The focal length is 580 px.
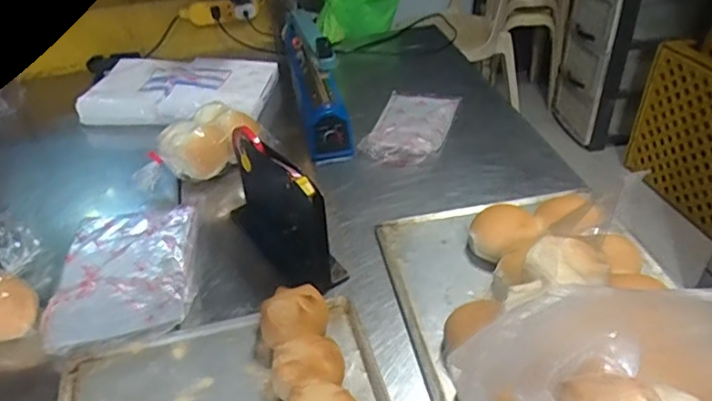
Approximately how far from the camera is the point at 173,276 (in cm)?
70.0

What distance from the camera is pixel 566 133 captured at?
198.5 cm

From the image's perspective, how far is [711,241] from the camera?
171.8cm

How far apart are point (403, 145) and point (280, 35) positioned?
39.9cm

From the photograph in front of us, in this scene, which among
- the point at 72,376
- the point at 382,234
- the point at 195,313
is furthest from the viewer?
the point at 382,234

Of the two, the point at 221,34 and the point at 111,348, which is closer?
the point at 111,348

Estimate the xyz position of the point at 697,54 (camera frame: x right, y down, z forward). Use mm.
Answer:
(893, -382, 1523)

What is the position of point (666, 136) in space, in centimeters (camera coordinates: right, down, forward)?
(85.2, -17.6, 159.8)

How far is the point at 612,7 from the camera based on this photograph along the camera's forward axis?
1.636 m

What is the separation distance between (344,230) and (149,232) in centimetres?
25.7

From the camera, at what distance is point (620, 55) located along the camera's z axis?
172.6 cm

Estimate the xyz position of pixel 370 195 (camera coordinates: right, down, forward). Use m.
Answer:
(0.023, -0.008, 0.931)

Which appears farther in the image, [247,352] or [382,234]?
[382,234]

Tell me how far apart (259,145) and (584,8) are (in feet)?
4.493

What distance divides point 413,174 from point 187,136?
35.1cm

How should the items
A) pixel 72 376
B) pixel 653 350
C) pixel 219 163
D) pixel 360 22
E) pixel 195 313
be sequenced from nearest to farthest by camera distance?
pixel 653 350 → pixel 72 376 → pixel 195 313 → pixel 219 163 → pixel 360 22

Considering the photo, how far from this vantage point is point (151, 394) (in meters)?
0.612

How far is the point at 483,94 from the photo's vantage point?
42.07 inches

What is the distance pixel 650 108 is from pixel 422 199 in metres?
1.004

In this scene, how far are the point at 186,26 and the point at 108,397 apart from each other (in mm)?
775

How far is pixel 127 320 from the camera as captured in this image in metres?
0.670

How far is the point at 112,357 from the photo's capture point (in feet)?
2.103

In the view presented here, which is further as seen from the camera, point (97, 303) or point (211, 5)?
point (211, 5)
